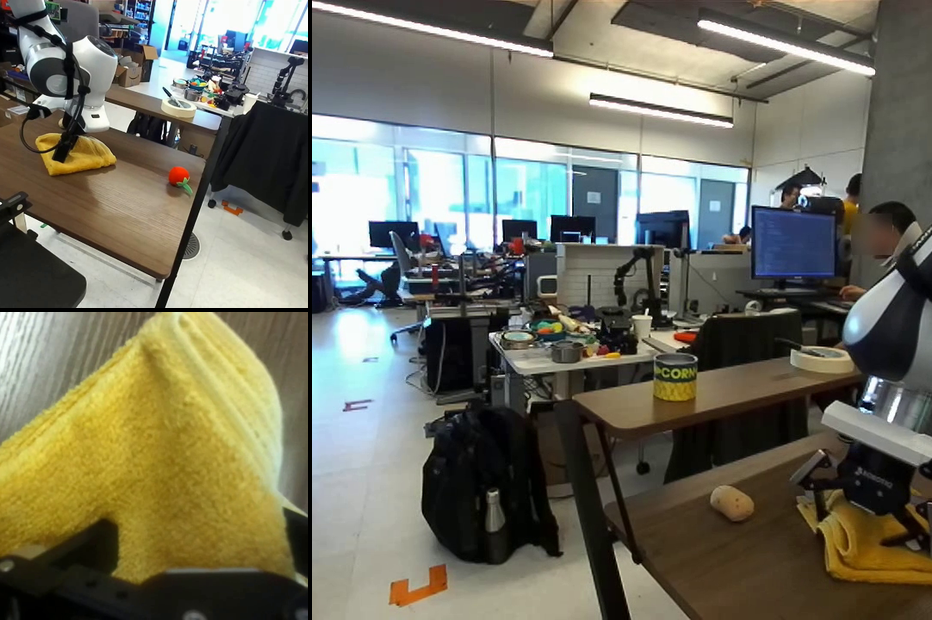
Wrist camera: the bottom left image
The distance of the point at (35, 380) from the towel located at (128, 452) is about 4.9 cm.
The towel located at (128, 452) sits 13.0 cm from the camera.
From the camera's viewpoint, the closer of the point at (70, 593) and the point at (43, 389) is the point at (70, 593).
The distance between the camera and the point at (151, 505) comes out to 13.3 cm.
